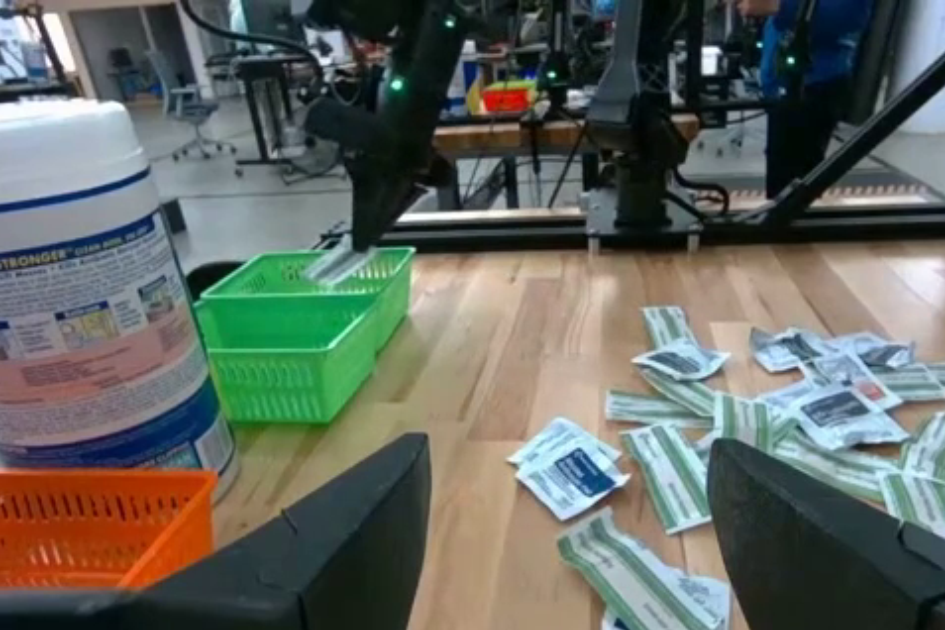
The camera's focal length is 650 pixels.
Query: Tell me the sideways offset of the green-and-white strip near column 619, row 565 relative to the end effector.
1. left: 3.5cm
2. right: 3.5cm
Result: 2
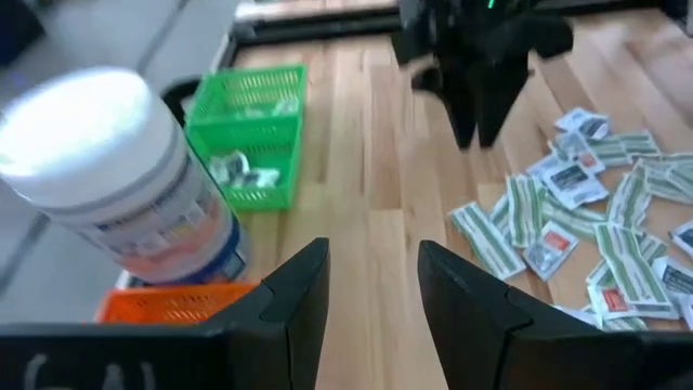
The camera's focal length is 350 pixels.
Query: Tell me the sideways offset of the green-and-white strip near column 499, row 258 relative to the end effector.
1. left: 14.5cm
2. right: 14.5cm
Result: 2
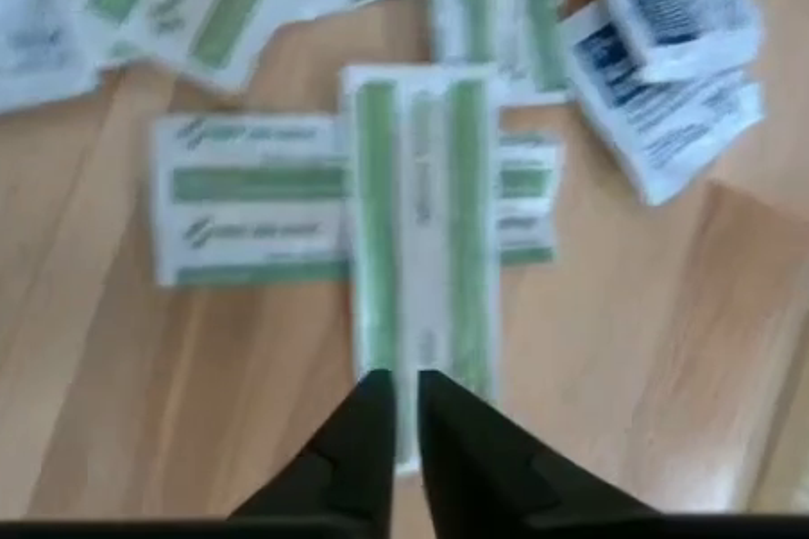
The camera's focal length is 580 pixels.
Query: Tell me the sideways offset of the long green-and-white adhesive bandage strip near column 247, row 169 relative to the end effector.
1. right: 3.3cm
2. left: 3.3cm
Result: 2
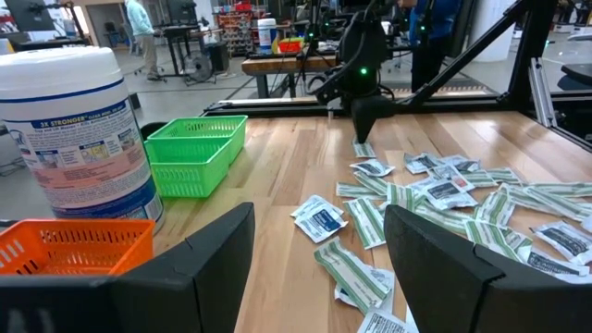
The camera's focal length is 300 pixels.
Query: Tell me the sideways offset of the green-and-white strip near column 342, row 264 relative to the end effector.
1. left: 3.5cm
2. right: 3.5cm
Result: 2
